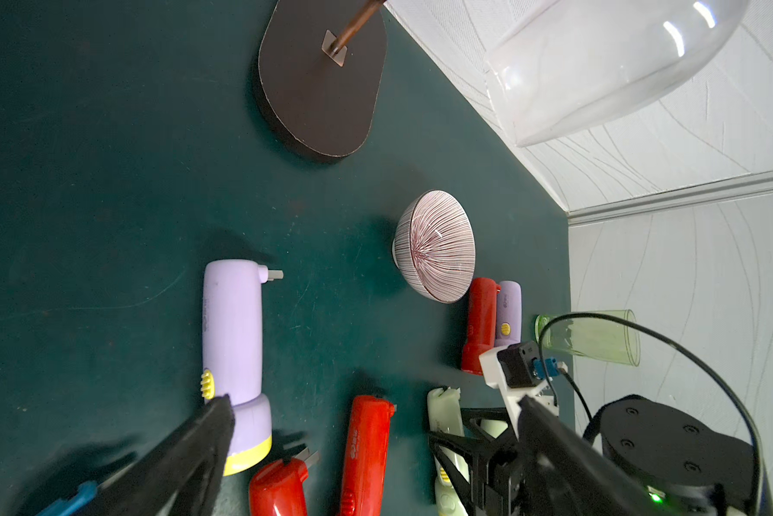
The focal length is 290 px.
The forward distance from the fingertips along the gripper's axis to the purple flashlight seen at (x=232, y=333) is 3 in.
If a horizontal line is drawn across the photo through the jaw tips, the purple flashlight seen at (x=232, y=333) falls above it.
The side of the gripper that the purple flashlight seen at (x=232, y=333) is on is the left.
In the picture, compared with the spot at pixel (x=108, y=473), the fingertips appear higher.
